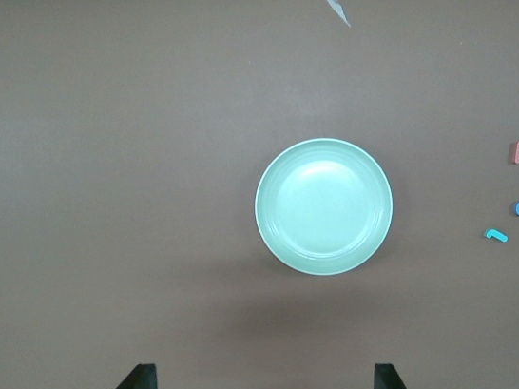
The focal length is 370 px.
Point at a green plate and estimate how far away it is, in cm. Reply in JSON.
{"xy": [323, 199], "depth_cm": 54.7}
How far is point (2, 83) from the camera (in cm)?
53.1
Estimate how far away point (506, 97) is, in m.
0.53
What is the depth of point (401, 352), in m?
0.59
